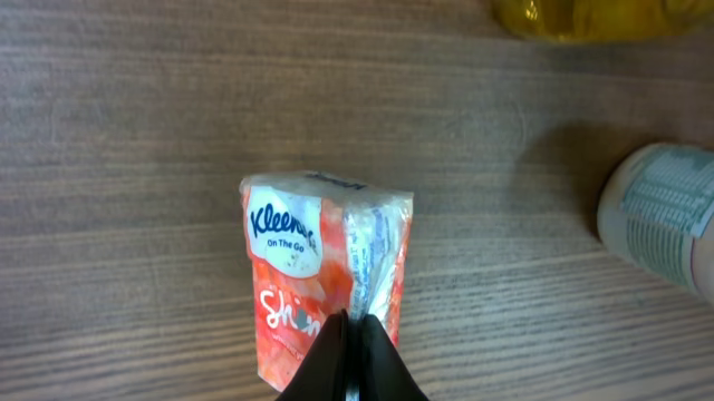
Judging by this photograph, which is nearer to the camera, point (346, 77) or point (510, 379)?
point (346, 77)

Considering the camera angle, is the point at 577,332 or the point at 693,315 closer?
the point at 577,332

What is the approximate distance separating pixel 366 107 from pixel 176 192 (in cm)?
8.2

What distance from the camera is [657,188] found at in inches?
6.28

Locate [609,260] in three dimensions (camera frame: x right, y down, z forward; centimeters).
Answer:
(14.7, 3.5, 20.5)

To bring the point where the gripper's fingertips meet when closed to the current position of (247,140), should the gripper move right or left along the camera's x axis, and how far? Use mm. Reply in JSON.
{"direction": "left", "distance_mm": 41}

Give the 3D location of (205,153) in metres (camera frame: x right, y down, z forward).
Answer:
(-0.056, -0.018, 0.138)

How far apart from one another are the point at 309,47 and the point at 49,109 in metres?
0.092

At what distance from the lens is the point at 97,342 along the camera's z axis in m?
0.151

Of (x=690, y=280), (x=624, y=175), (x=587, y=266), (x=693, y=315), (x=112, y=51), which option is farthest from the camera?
(x=693, y=315)

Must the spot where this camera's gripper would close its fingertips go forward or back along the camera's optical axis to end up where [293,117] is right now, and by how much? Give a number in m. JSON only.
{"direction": "forward", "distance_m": 0.047}

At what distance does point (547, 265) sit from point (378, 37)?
0.148 metres

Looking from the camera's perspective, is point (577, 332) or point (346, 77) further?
point (577, 332)

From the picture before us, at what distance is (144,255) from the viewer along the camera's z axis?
0.474 feet

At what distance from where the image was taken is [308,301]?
102 mm

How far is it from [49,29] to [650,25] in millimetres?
186

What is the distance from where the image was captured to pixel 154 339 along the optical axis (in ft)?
0.512

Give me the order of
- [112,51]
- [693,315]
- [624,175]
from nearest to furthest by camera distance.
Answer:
[112,51], [624,175], [693,315]

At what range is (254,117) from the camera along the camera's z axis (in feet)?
0.454

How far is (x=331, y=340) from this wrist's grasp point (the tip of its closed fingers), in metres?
0.020

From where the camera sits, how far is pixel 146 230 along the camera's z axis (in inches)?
5.58

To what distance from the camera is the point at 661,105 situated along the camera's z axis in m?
0.181

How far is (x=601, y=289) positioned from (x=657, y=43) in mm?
133

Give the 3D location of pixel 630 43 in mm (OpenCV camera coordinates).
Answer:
(129, -73, 167)

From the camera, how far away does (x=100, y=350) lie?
152 mm

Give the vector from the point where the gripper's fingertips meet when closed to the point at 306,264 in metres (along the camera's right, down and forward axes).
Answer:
(-0.013, -0.017, 0.005)

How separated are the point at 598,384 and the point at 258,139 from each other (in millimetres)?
266
